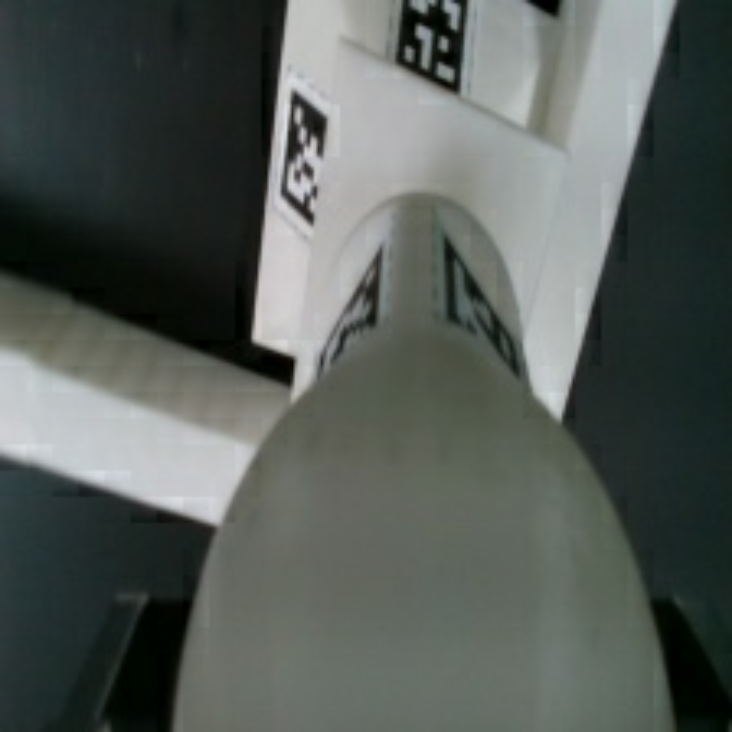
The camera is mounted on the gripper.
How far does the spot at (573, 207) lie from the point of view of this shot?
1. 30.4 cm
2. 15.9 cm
2. 15.9 cm
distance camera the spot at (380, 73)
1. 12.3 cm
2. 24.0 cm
1. 12.3 cm
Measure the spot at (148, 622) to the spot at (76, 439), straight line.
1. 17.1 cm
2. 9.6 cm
2. 9.6 cm
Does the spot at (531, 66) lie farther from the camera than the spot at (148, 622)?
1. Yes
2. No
1. Yes
